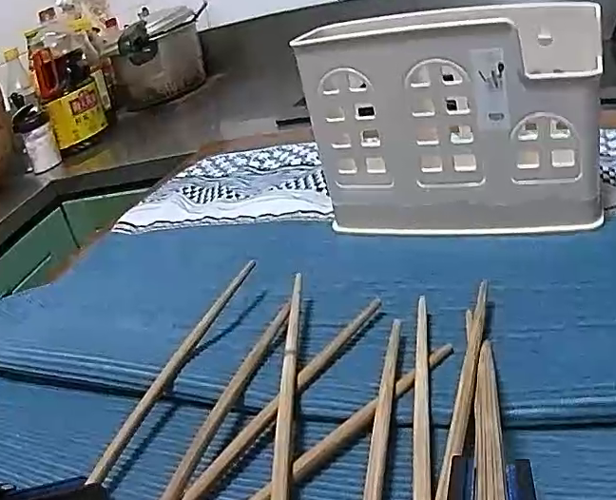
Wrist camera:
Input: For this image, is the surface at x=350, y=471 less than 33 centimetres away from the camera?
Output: Yes.
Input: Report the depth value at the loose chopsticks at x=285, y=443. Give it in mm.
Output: 250 millimetres.
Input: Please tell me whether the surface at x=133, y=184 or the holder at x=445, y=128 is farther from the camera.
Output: The surface at x=133, y=184.
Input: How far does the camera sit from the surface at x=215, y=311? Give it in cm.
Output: 37.0 centimetres.
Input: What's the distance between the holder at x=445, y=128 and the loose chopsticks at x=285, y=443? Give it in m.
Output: 0.211 metres.
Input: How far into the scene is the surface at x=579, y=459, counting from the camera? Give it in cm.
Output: 21.3 centimetres.
